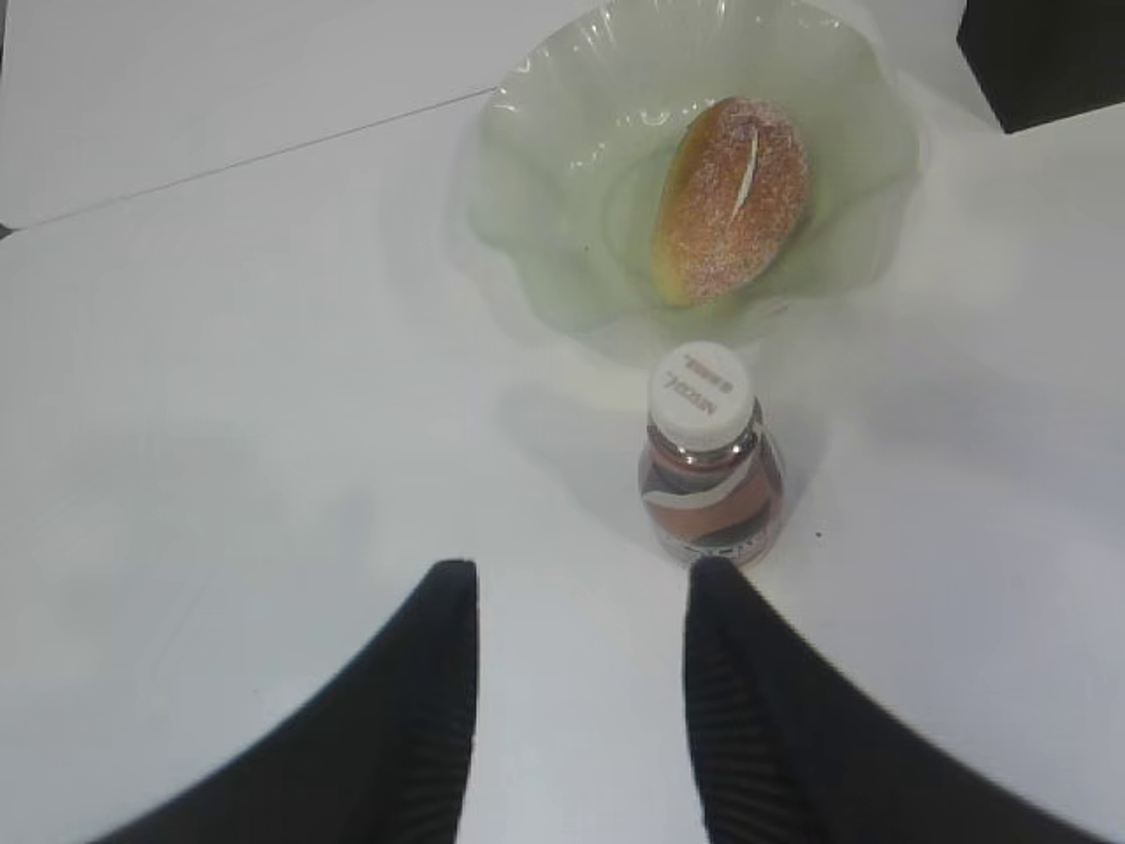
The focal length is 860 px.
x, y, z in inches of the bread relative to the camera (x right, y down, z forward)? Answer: (3.1, -3.8, 15.9)
